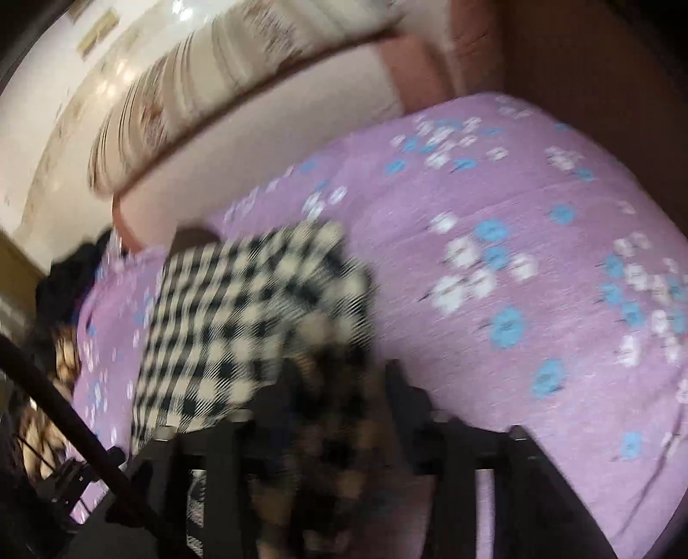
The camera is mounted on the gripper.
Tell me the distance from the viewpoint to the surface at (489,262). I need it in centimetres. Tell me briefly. The range from the camera to the surface at (489,262) is 17.5 centimetres.
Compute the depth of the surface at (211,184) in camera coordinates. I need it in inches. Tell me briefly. The camera sees the surface at (211,184) at a depth of 15.8 inches.
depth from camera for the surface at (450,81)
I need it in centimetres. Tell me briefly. The camera sees the surface at (450,81) at a depth of 31.1 centimetres.
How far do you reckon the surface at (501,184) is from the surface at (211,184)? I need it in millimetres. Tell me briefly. Taking depth into account, the surface at (501,184) and the surface at (211,184) are 442 millimetres apart.
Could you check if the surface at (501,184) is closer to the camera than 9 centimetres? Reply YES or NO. NO
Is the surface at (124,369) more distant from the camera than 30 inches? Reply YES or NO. NO
